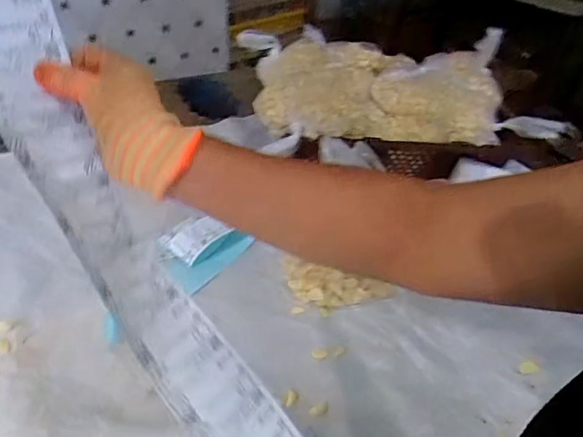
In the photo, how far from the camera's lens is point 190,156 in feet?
1.122

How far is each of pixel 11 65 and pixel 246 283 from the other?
46.2cm

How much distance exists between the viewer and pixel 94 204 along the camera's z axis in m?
0.354

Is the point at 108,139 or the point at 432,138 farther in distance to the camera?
the point at 432,138

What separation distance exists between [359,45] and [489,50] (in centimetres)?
26.3

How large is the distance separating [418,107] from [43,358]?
29.22 inches

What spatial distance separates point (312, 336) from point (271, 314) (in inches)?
2.70

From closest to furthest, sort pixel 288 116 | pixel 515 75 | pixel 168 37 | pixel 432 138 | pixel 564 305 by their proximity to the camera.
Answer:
pixel 564 305, pixel 288 116, pixel 432 138, pixel 168 37, pixel 515 75

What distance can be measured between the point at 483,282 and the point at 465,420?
362 mm

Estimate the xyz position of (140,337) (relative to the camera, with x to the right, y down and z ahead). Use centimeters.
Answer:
(-10.4, 8.3, 32.7)

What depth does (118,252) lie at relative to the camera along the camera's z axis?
1.159 feet

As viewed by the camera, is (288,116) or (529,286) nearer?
(529,286)

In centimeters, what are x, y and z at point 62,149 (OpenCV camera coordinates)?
(-16.6, -5.0, 34.4)

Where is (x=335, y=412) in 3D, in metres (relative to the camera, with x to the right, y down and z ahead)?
(0.054, 0.239, 0.581)

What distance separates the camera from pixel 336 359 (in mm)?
646

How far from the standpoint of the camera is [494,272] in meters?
0.316

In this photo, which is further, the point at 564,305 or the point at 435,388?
the point at 435,388

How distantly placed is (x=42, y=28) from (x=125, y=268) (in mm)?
186

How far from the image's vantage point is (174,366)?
1.092 feet

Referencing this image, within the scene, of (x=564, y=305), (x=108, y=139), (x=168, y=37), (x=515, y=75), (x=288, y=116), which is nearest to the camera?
(x=564, y=305)

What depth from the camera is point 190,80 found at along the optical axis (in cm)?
127.7

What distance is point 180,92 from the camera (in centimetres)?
124.8

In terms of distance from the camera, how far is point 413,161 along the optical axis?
0.871 m
